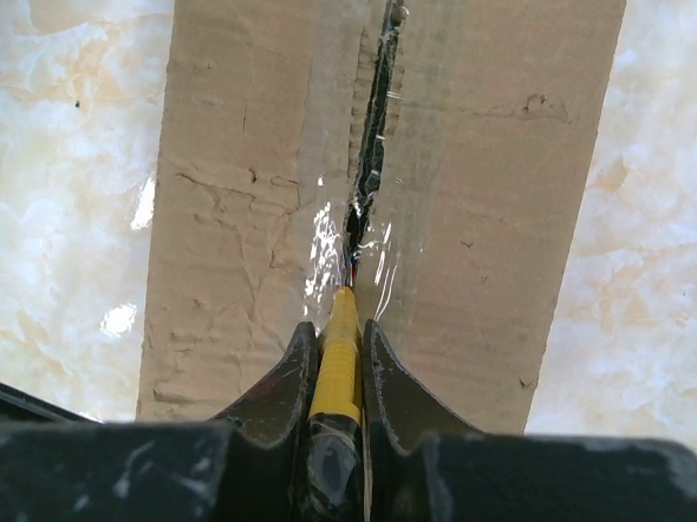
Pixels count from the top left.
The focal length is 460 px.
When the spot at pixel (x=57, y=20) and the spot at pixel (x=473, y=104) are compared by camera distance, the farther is the spot at pixel (x=57, y=20).
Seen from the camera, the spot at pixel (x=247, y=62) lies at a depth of 177 millimeters.
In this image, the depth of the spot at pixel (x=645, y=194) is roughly 270 millimeters.
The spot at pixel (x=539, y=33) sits 167 millimeters from the camera.
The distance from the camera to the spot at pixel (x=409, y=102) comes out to 175 millimeters.
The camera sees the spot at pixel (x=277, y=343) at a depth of 192 millimeters.
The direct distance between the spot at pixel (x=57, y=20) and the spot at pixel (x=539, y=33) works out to 277 millimeters.
